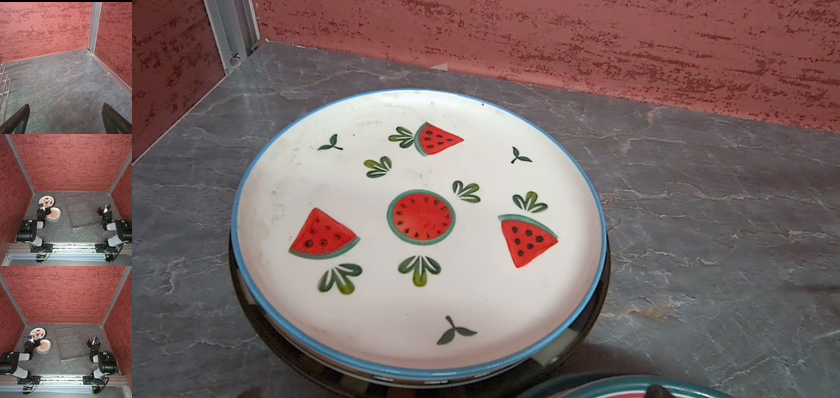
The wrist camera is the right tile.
I'd like to know the width of the round white watermelon-slice plate near (418, 232). I need it in mm. Digits only.

194

Camera-to-round white watermelon-slice plate near (418, 232) range in mm? Digits only.

216

Between the dark glossy plate near (424, 397) and the round white watermelon-slice plate near (418, 232), how far is it in mm? Digits only.

82

I want to know how far the dark glossy plate near (424, 397) is from the camera. I need it in mm. Digits only.

161

